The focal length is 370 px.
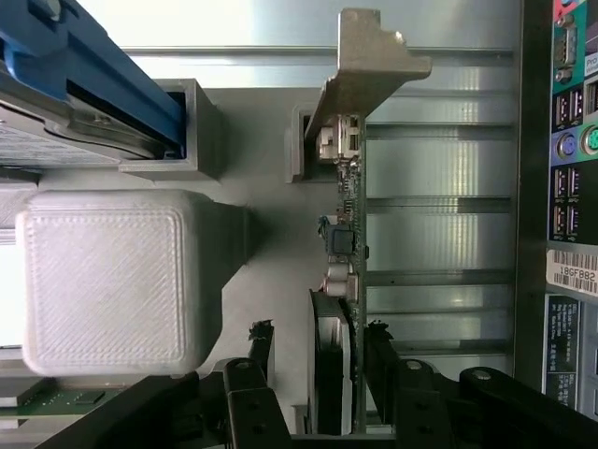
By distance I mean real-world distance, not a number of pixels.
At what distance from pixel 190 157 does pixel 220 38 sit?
8.2 cm

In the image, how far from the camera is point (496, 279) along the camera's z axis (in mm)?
200

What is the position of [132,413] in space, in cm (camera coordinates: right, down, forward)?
(-3.7, 4.1, 8.1)

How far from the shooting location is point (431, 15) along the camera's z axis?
19.2cm

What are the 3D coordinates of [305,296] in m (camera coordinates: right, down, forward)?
(0.004, 0.036, 0.196)

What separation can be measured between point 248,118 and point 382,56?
0.423 ft

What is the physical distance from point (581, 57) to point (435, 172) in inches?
3.07

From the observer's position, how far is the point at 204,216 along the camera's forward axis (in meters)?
0.058

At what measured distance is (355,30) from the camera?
0.234ft

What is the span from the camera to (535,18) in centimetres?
17.8

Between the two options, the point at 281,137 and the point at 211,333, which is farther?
the point at 281,137

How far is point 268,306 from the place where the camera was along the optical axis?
0.643ft

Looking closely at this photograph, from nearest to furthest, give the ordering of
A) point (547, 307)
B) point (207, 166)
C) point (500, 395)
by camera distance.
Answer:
point (500, 395) < point (207, 166) < point (547, 307)

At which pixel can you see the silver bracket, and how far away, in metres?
[369,76], 0.076 metres

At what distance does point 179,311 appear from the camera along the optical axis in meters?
0.054

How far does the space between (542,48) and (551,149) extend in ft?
0.163

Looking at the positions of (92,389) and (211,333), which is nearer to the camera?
(211,333)

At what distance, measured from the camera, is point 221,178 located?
192mm
